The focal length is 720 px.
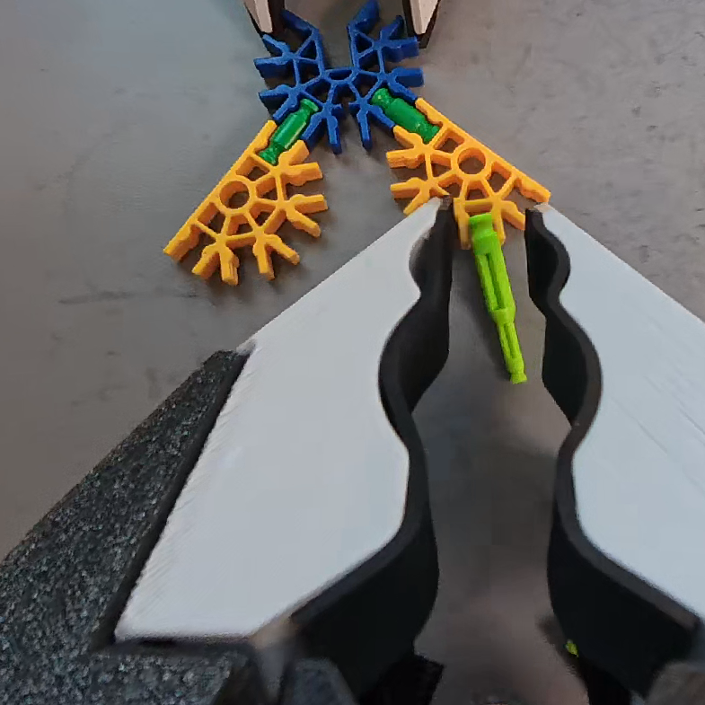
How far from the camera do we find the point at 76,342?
0.566 ft

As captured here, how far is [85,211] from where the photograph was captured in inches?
6.95

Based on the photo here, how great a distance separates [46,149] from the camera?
0.591 ft

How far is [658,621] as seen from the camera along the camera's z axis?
0.064 meters

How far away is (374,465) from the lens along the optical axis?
0.082 m

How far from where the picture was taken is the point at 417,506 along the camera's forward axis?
77mm

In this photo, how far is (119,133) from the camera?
17.8cm

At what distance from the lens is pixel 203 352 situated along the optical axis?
0.168m
